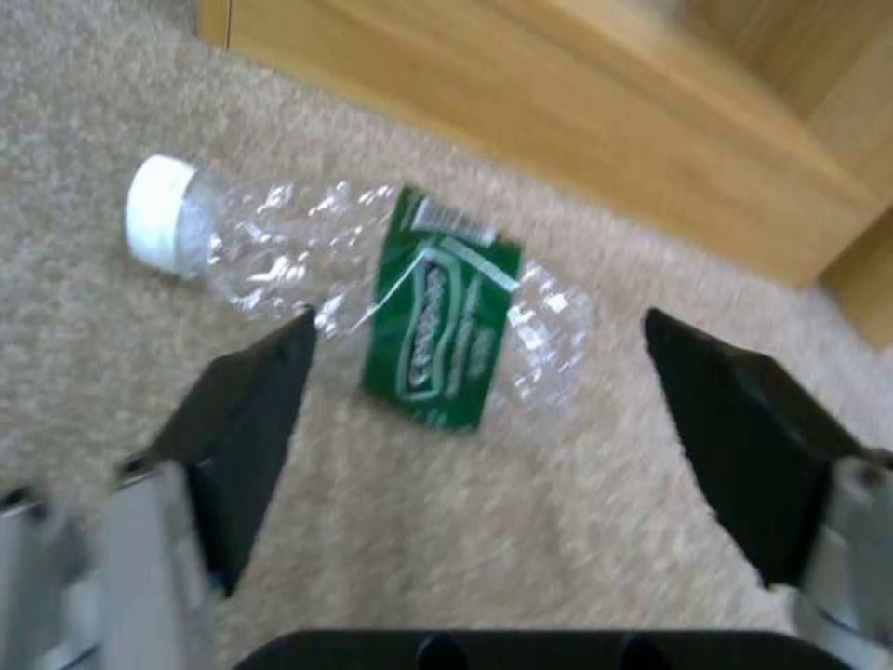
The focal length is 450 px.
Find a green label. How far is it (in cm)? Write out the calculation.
Location: (447, 273)
Opposite edges: (376, 294), (503, 328)
Apparent span = √((503 − 376)² + (328 − 294)²) = 131 px
Physical span ≈ 4.6 cm
Depth = focal length × physical span ÷ apparent span = 450 × 4.6 ÷ 131 = 15.8 cm
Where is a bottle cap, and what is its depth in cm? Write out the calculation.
Location: (163, 178)
Opposite edges: (126, 206), (178, 216)
Apparent span = √((178 − 126)² + (216 − 206)²) = 53 px
Physical span ≈ 1.7 cm
Depth = focal length × physical span ÷ apparent span = 450 × 1.7 ÷ 53 = 14.4 cm
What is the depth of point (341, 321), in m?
0.161
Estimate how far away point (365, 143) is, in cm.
27.5
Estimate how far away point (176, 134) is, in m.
0.214
